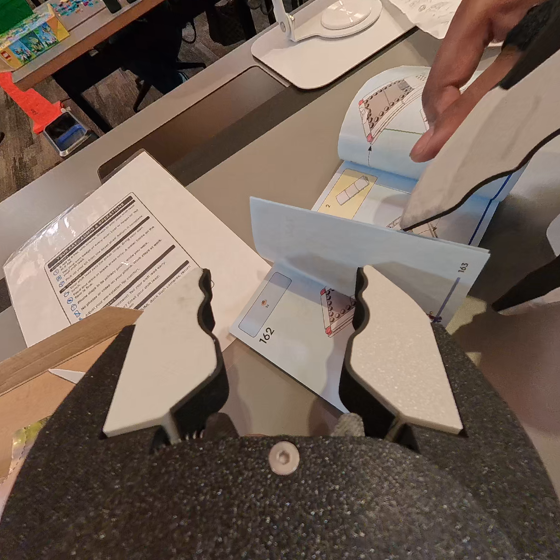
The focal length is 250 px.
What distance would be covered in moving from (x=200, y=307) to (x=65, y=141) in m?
1.978

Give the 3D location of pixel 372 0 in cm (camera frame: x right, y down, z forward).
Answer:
(11.7, -35.2, 32.6)

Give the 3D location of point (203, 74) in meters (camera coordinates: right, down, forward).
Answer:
(-0.110, -0.295, 0.375)

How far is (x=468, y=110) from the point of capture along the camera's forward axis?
110 millimetres

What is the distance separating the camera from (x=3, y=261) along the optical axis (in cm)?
31.5

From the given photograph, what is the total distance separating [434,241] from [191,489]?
12.4 cm

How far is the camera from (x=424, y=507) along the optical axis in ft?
0.137

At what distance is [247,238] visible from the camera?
0.776ft

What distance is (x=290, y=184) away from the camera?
9.82 inches

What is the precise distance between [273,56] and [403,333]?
0.406 meters

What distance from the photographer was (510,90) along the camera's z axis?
83mm

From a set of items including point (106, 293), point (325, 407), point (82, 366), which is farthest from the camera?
point (106, 293)

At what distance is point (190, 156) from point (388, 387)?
32.7 cm

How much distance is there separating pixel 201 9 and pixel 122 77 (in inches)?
71.91

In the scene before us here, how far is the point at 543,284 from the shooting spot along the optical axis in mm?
108

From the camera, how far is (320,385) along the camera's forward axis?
0.167 meters

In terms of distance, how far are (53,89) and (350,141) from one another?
3.966 metres

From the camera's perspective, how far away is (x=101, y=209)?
30.7 cm

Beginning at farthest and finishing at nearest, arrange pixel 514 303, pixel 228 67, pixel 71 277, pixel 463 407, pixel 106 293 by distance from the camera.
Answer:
pixel 228 67 → pixel 71 277 → pixel 106 293 → pixel 514 303 → pixel 463 407

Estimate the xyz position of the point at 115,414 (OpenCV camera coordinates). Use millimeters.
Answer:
(-39, 33, 61)

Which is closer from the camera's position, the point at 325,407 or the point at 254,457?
the point at 254,457

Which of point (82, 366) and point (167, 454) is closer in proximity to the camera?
point (167, 454)

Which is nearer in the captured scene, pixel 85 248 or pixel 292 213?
pixel 292 213
